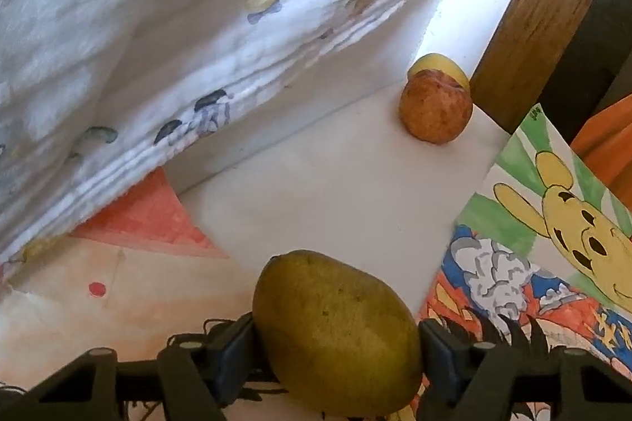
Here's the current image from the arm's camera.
The real-world width of the orange-red fruit @ (434, 105) is close to 2.4 inches.
Edge to edge, the yellowish fruit @ (338, 337) spans 2.4 inches.
Looking at the orange-red fruit @ (434, 105) and the yellowish fruit @ (338, 337), the camera sits closer to the yellowish fruit.
